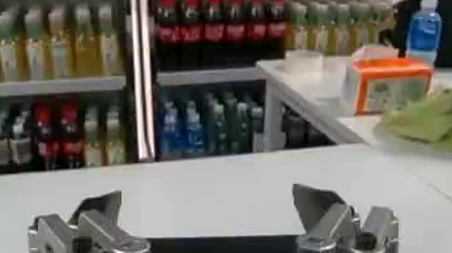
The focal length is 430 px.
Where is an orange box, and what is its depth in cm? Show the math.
Position in the image: (387, 82)
Edges: (344, 86), (429, 86)
Span in pixels = 429 - 344 = 85 px
Actual span: about 15.6 cm
Distance from the camera = focal length * actual span / span in pixels = 430 * 15.6 / 85 = 78.9 cm
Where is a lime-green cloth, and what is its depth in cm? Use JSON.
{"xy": [443, 120], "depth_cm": 68.7}
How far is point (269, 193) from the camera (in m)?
0.551
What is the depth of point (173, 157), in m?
1.422
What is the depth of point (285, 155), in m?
0.654
